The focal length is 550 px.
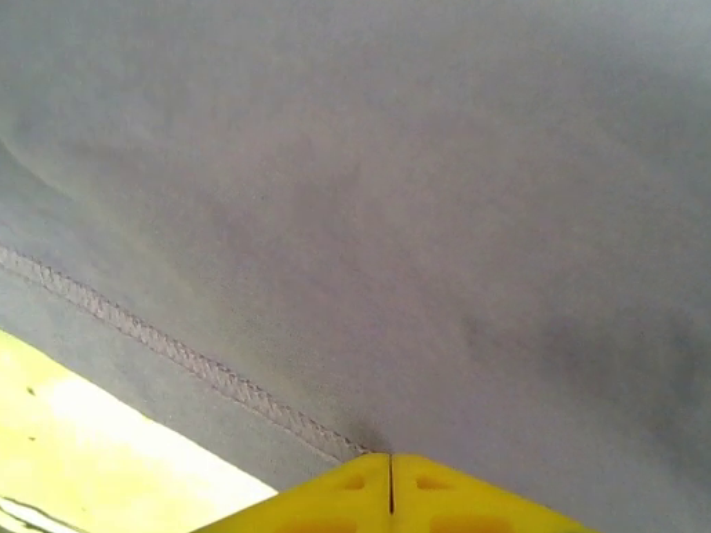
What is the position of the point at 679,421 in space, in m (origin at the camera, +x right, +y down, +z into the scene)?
(0.088, 0.042, 0.140)

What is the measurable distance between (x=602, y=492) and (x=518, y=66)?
0.390 ft

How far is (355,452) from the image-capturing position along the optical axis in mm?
143

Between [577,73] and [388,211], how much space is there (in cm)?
6.6

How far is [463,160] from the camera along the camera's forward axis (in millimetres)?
149

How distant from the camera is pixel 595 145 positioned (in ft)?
0.48

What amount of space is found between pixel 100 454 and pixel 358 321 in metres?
0.08

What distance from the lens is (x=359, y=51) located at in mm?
153

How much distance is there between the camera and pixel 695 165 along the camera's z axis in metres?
0.14

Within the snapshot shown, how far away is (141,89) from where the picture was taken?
0.517 feet

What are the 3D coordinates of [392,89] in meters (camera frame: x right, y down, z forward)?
(0.011, -0.049, 0.152)

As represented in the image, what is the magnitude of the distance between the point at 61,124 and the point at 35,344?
62 mm

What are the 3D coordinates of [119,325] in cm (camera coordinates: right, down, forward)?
(-6.4, 1.6, 15.1)

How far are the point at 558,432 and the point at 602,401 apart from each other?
0.01 m

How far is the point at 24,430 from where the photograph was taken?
153 millimetres

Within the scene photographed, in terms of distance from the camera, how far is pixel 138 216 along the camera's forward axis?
0.16 metres

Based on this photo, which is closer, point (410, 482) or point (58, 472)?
point (410, 482)

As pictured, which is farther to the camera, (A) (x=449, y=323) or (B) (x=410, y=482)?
(A) (x=449, y=323)

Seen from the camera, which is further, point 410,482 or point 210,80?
point 210,80

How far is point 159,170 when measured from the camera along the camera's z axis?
0.16m

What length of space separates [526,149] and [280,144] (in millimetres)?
68
